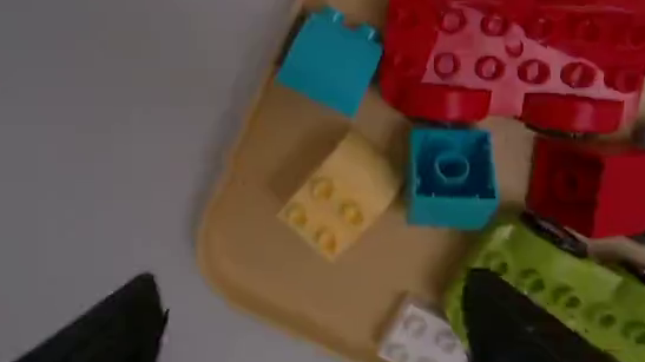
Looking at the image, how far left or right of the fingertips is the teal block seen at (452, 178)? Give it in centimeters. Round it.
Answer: right 5
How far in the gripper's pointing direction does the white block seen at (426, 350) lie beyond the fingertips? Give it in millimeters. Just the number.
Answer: 77
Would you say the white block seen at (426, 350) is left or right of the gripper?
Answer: right
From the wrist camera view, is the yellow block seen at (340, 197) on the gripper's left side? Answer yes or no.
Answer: no
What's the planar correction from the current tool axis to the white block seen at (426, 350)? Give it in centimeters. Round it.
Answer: right 5, down 12
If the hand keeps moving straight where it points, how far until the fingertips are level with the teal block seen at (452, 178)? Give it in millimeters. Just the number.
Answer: 84
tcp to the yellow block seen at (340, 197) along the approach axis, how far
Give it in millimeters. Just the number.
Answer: 91
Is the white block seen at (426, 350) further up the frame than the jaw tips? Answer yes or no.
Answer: no
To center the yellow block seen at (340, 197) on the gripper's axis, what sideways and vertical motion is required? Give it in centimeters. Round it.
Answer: right 1, down 4
